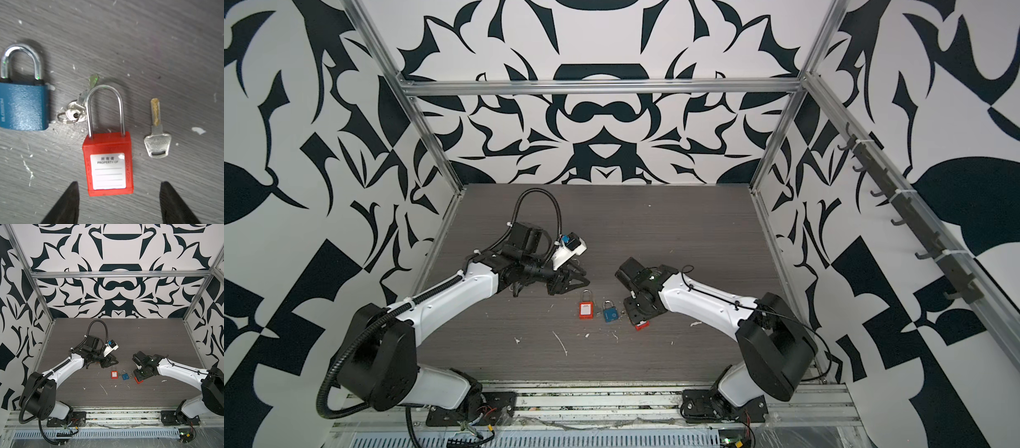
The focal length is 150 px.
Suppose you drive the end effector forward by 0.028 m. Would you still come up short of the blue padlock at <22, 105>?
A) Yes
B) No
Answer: A) Yes
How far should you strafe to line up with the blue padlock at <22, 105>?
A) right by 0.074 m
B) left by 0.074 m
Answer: B) left by 0.074 m
